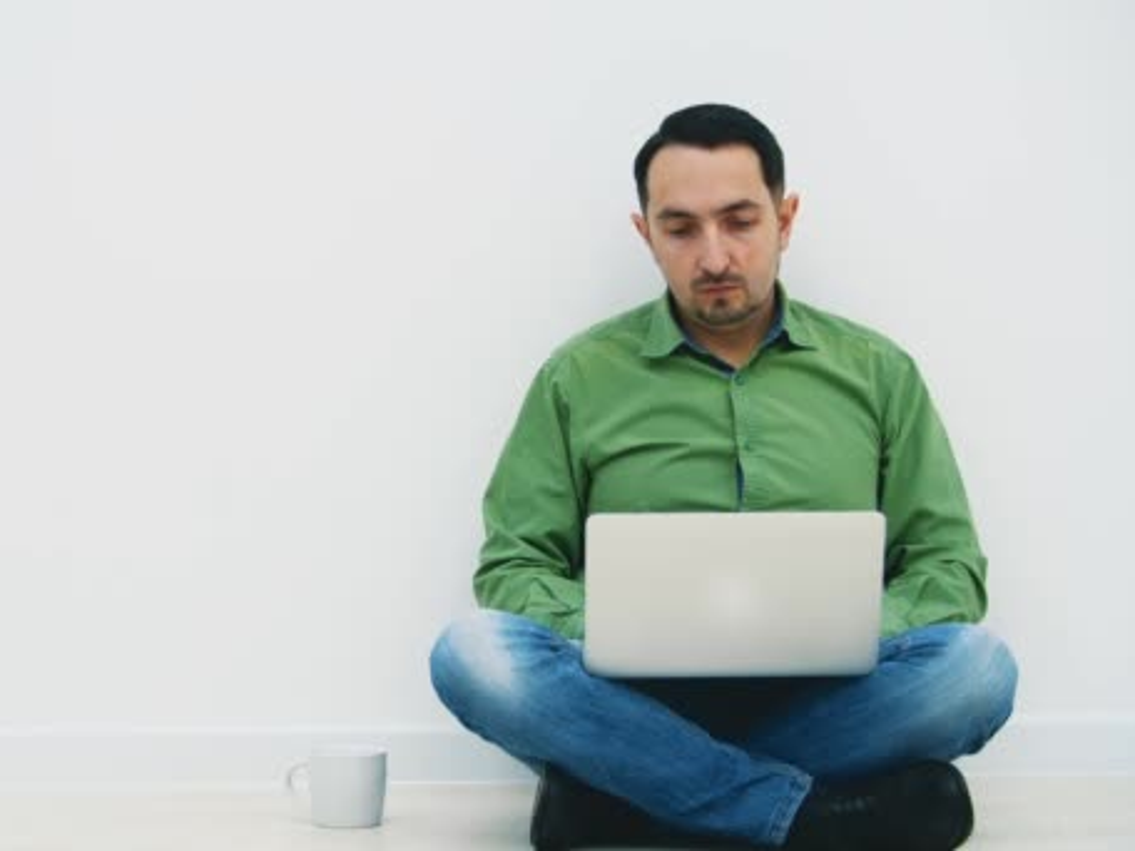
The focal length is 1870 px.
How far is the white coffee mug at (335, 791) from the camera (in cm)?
264.6
